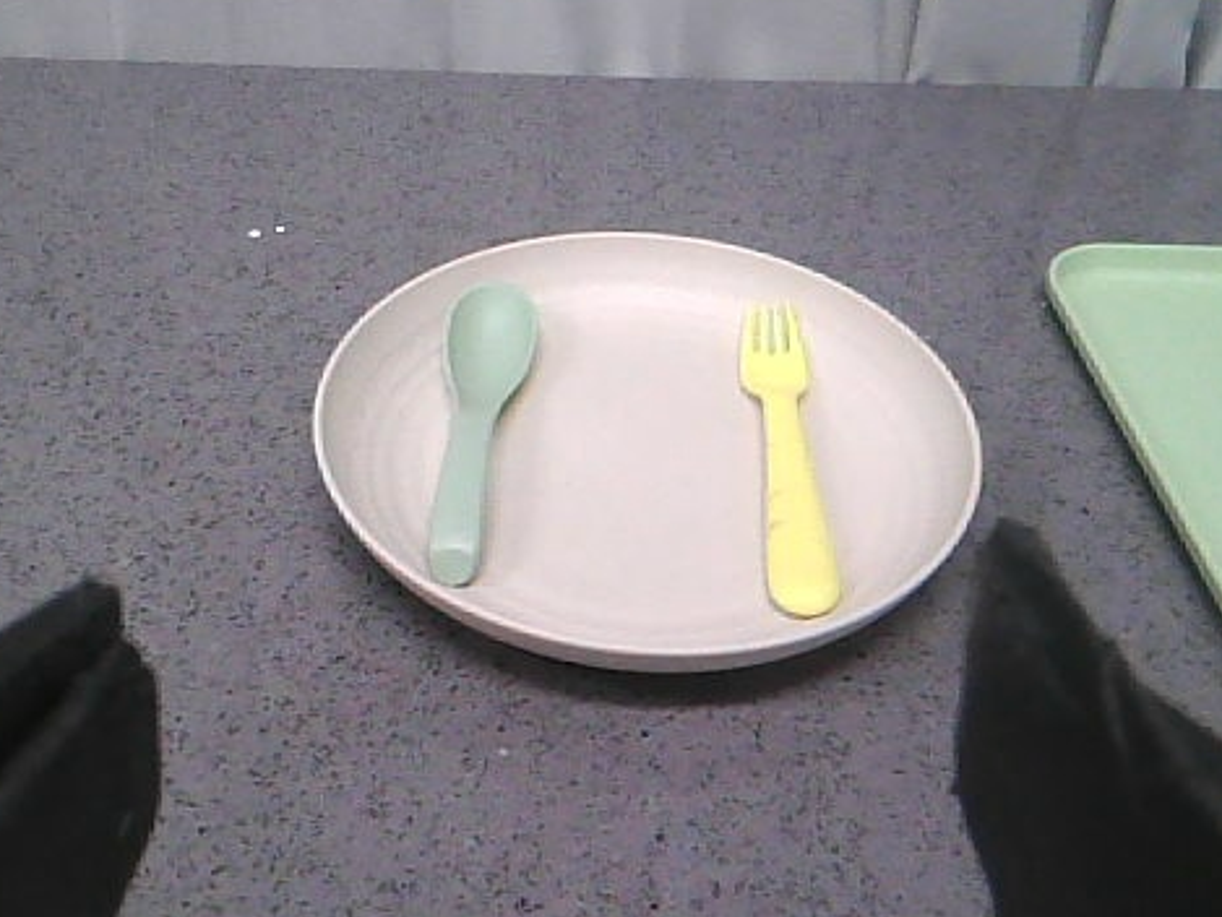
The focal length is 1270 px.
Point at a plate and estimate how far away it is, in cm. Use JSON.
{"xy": [624, 498], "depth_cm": 44.7}
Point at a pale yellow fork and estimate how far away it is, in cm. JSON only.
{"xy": [803, 577], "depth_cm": 40.5}
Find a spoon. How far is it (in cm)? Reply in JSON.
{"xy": [491, 324], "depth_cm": 49.2}
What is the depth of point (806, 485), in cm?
43.8
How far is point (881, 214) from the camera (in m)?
0.620
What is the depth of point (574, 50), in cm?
73.1
